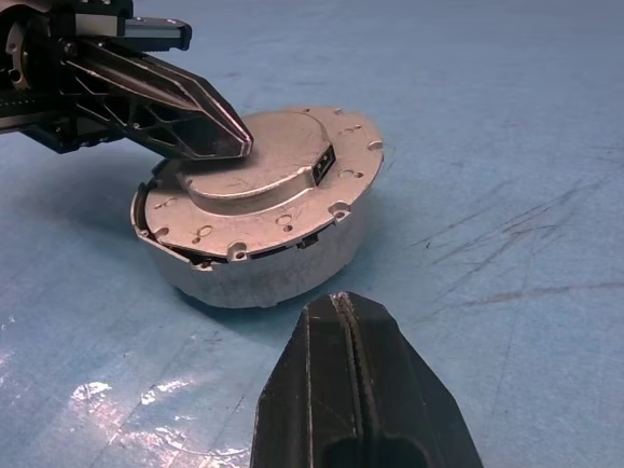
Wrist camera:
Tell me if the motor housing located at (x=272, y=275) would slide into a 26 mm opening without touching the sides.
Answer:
no
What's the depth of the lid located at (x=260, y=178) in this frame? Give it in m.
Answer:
The lid located at (x=260, y=178) sits about 0.146 m away.
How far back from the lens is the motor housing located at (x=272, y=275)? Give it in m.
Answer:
About 0.143 m from the camera.
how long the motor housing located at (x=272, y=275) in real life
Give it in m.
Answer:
That's around 0.096 m.
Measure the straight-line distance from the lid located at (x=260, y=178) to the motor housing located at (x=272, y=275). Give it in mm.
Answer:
About 34 mm, straight-line.
